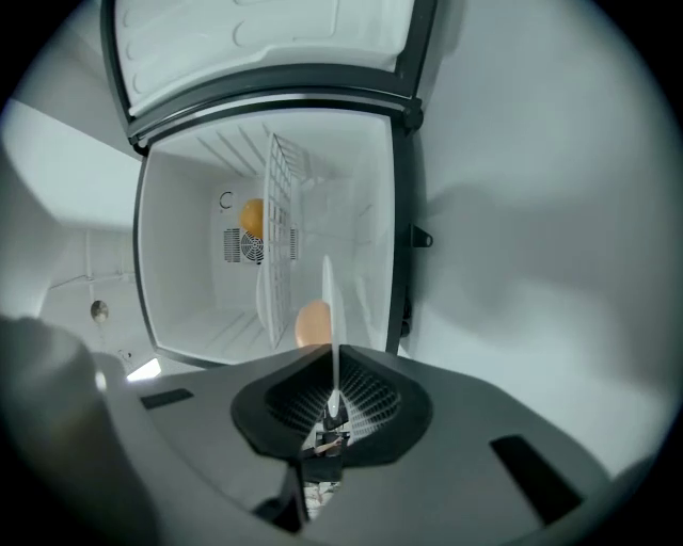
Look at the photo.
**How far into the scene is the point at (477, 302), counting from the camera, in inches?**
5.0

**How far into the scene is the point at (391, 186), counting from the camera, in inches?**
7.6

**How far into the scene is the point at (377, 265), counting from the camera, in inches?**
9.5

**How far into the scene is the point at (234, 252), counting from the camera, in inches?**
14.9

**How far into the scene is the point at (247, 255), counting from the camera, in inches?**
14.9

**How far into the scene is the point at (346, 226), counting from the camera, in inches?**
15.6

